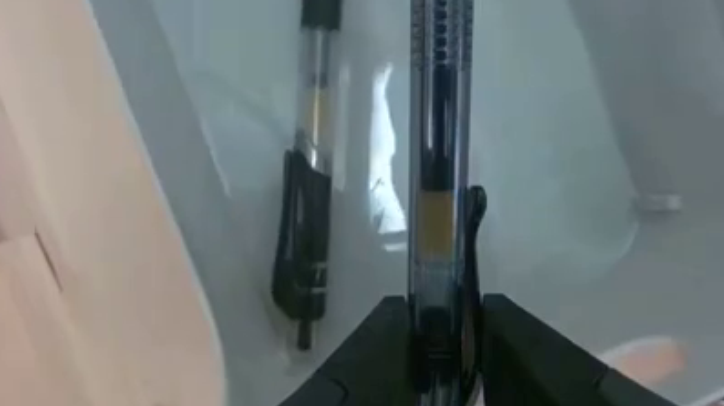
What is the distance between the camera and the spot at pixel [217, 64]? around 0.182 m
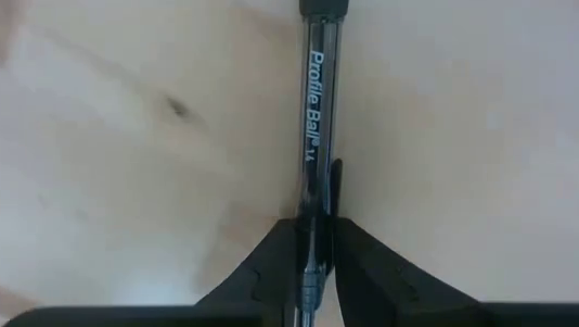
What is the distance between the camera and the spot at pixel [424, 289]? around 0.063 m
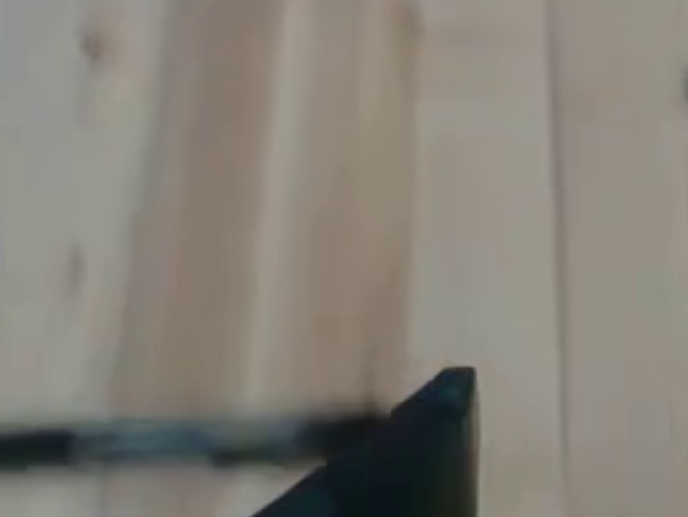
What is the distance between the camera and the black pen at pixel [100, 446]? around 0.241 m
